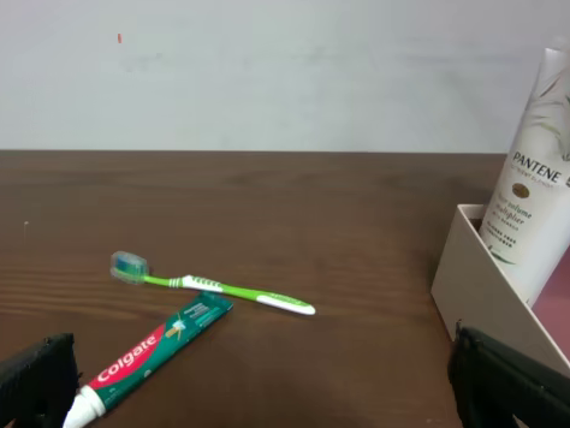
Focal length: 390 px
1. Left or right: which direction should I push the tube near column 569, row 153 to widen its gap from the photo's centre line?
Right
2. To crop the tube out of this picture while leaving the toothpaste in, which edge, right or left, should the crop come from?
Right
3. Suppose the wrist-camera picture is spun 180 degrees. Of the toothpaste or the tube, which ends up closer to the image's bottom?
The tube
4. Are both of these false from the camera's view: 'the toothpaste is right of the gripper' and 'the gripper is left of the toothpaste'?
Yes
